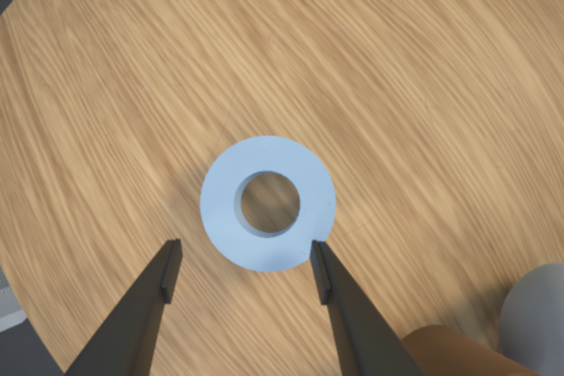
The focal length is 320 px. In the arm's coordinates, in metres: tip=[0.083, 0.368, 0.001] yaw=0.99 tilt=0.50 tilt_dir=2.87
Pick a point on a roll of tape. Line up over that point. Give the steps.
Roll of tape: pixel (231, 216)
Where the gripper would land: (250, 243)
Error right in the picture ≈ -0.010 m
Error up in the picture ≈ 0.012 m
Picture right, in the arm's axes = (cos(yaw), sin(yaw)) = (cos(0.99), sin(0.99)) = (0.549, 0.836)
Picture up, in the arm's axes = (-sin(yaw), cos(yaw)) = (-0.836, 0.549)
Move = error right × picture right + error up × picture up = -0.010 × (0.549, 0.836) + 0.012 × (-0.836, 0.549) = (-0.016, -0.002) m
Target = tip + move = (0.083, 0.368) + (-0.016, -0.002) = (0.067, 0.366) m
Length of the move = √((-0.016)² + (-0.002)²) = 0.016 m
Already lined up (within 0.02 m)? 0.016 < 0.02, so yes
